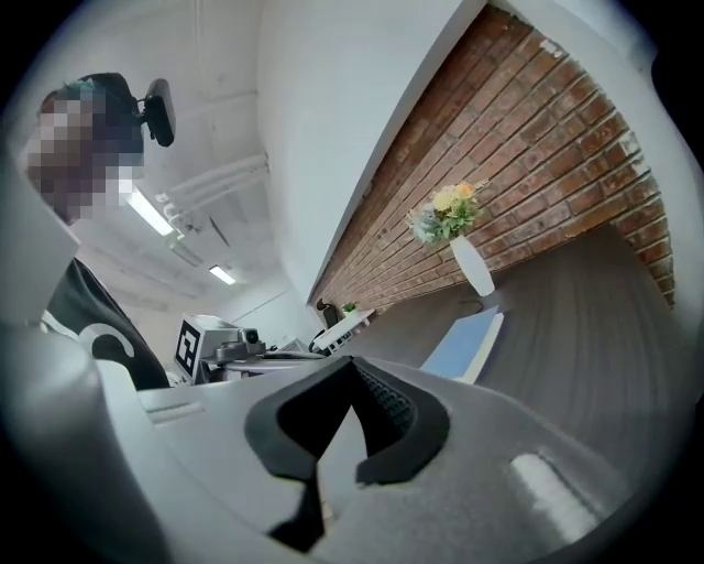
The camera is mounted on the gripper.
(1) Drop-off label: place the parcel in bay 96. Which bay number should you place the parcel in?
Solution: The parcel should go in bay 96.
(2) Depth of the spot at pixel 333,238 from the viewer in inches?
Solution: ~49.4 inches
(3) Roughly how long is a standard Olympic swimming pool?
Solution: A standard Olympic swimming pool is 50 metres long.
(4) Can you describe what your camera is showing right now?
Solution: A fisheye view past a black gripper shows a dark tabletop with a vase of flowers and a blue book-like item by a brick wall, with a person at the left.
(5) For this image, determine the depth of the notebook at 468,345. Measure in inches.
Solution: ~12.4 inches
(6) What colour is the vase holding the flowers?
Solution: White
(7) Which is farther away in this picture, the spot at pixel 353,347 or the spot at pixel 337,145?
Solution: The spot at pixel 353,347
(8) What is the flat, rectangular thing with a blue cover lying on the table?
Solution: A book or notebook
